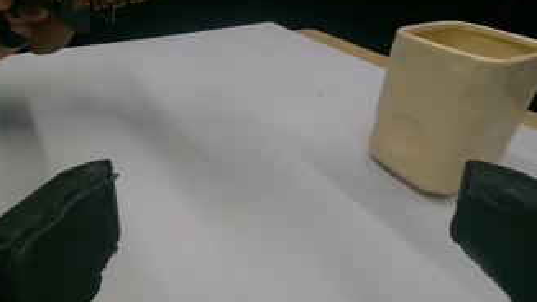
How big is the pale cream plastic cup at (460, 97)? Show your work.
Actual size: about 13.2 cm
Opposite edges: (435, 192), (479, 27)
Size in the image = sqrt((479 - 435)^2 + (192 - 27)^2) = 171 px
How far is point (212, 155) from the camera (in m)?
0.312
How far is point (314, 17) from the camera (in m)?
1.529
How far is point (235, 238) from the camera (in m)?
0.233
